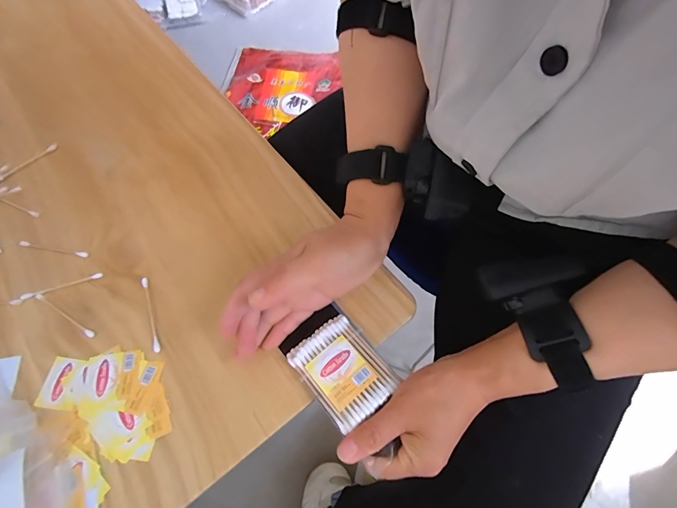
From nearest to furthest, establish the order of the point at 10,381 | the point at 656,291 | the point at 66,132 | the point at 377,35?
the point at 656,291, the point at 377,35, the point at 10,381, the point at 66,132

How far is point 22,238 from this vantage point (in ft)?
1.152

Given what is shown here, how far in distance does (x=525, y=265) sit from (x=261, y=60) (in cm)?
128.6

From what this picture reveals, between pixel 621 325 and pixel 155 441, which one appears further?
pixel 155 441

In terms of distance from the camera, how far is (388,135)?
25.8cm

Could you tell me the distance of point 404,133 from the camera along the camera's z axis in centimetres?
25.9

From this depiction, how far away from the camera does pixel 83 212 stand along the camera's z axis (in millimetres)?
363

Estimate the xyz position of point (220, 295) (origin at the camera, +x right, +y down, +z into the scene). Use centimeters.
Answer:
(-10.6, 3.7, 31.8)

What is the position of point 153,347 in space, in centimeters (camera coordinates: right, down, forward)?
(-15.7, 7.9, 29.8)

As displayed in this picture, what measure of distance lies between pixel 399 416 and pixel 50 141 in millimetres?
481

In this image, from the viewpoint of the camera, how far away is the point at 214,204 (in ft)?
1.203

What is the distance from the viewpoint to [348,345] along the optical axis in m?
0.283

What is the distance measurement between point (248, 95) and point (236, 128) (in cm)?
87.0

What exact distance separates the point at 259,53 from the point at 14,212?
114.4 cm

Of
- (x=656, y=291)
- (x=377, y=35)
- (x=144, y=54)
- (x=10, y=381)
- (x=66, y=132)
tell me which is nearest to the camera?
(x=656, y=291)

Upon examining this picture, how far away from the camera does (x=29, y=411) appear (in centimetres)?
27.2

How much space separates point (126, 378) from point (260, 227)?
172mm

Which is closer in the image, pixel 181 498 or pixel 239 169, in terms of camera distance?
pixel 181 498

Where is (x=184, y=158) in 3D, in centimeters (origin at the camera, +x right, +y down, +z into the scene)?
(-17.3, -10.8, 39.6)

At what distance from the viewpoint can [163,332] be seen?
11.92 inches

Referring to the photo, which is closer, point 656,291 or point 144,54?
point 656,291

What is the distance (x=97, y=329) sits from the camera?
1.014ft

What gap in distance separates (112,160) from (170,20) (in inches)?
49.57
